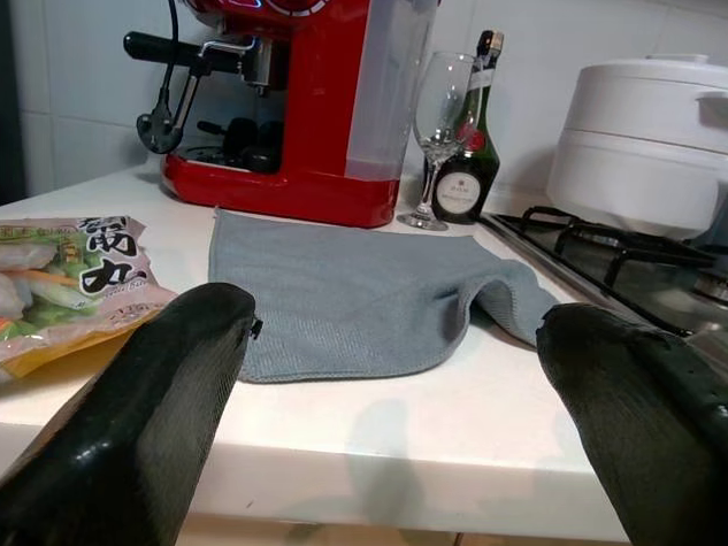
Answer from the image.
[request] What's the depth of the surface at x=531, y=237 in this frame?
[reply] 546 millimetres
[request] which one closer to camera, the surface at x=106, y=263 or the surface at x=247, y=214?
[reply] The surface at x=106, y=263
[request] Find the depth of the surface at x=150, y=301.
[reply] 197 millimetres
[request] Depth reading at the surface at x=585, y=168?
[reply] 516 millimetres
